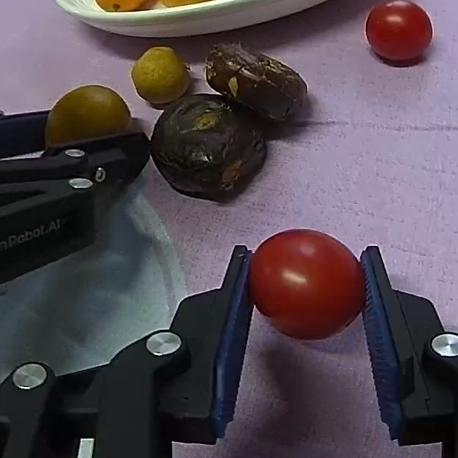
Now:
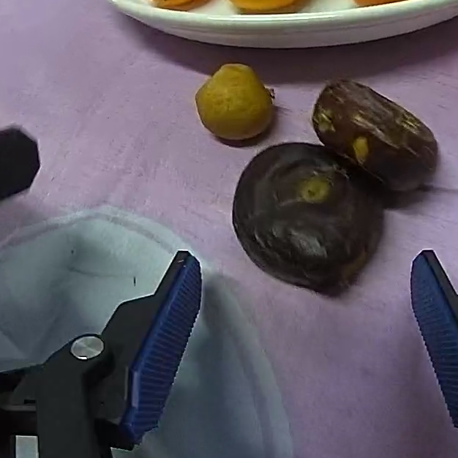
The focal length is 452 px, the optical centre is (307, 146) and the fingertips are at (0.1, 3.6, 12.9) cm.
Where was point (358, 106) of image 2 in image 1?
[231, 55]
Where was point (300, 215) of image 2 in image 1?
[193, 138]
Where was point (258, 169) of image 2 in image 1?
[168, 113]
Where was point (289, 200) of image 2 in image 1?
[187, 130]
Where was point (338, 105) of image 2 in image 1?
[217, 57]
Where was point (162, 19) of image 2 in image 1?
[108, 20]
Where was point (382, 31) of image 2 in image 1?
[274, 12]
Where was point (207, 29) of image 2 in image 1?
[141, 23]
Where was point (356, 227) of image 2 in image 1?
[233, 142]
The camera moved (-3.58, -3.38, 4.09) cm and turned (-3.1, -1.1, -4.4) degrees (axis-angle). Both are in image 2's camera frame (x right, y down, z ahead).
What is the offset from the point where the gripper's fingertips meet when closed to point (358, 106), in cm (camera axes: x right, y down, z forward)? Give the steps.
In image 1: (231, 55)
Lens distortion: small
Without the rotation = (231, 55) rotated by (3.1, 1.1, 4.4) degrees = (247, 24)
Parallax in x = 247 - 358 = -111 px
Pixels from centre = 247 - 307 = -60 px
Depth = (focal length × move right - pixels from centre × move ahead) / parallax = (452 × (-3.58) - (-60) × 4.09) / (-111) = (-1618.16 - (-245.4)) / (-111) = -1372.76 / (-111) = 12.4 cm
Right of the camera = (x - centre x) × depth / focal length = (358 - 307) × 12.4 / 452 = 1.4 cm
Down from the camera = (y - centre y) × depth / focal length = (106 - 146) × 12.4 / 452 = -1.1 cm
From the fingertips = (right, down, depth) - fingertips = (1.4, -1.1, 12.4) - (0.1, 3.6, 12.9) = (1.3, -4.7, -0.5) cm
Is that point where the fingertips would close? no
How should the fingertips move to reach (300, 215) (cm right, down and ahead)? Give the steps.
In image 1: (193, 138)
Lens distortion: small
Without the rotation = (193, 138) rotated by (3.1, 1.1, 4.4) degrees = (204, 105)
Parallax in y = 105 - 215 = -110 px
Pixels from centre = 105 - 146 = -41 px
Depth = (focal length × move down - pixels from centre × move ahead) / parallax = (452 × (-3.38) - (-41) × 4.09) / (-110) = (-1527.76 - (-167.69)) / (-110) = -1360.07 / (-110) = 12.4 cm
Right of the camera = (x - centre x) × depth / focal length = (300 - 307) × 12.4 / 452 = -0.2 cm
Down from the camera = (y - centre y) × depth / focal length = (215 - 146) × 12.4 / 452 = 1.9 cm
From the fingertips = (right, down, depth) - fingertips = (-0.2, 1.9, 12.4) - (0.1, 3.6, 12.9) = (-0.3, -1.7, -0.5) cm
Is that point where the fingertips would close? maybe
